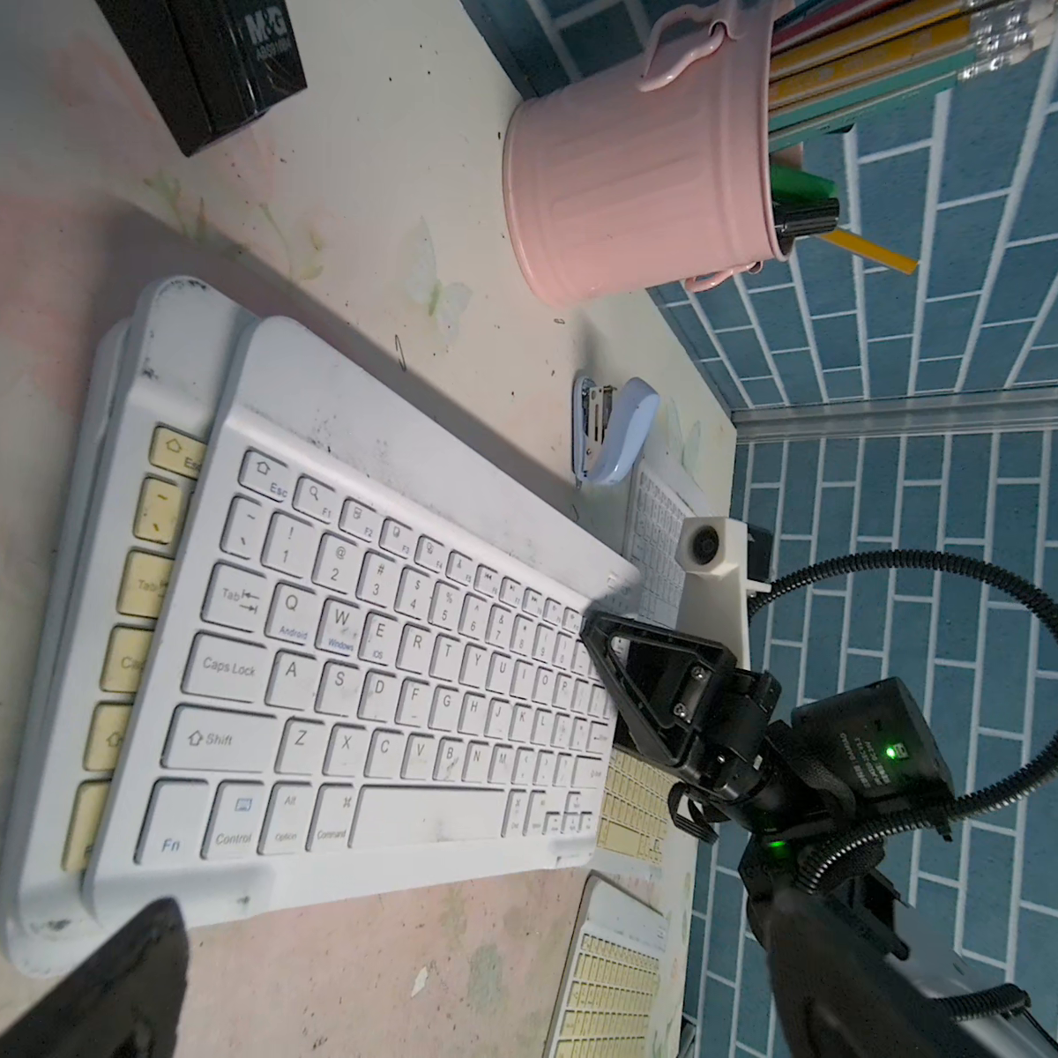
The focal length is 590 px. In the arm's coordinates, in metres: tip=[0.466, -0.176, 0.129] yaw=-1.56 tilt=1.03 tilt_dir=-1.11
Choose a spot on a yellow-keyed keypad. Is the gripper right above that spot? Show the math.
Yellow-keyed keypad: at (146, 570)
Going straight down, the gripper lands at: (177, 767)
Error right in the image ≈ -0.005 m
Error up in the image ≈ 0.045 m
Image right, in the arm's axes = (cos(yaw), sin(yaw)) = (cos(-1.56), sin(-1.56)) = (0.011, -1.000)
Image up, in the arm's axes = (-sin(yaw), cos(yaw)) = (1.000, 0.011)
Move = error right × image right + error up × image up = -0.005 × (0.011, -1.000) + 0.045 × (1.000, 0.011) = (0.045, 0.005) m
Goal = tip + move = (0.466, -0.176) + (0.045, 0.005) = (0.511, -0.171) m
Distance to move = √(0.045² + 0.005²) = 0.045 m
Lined up (within 0.02 m)? 0.045 ≥ 0.02, so no
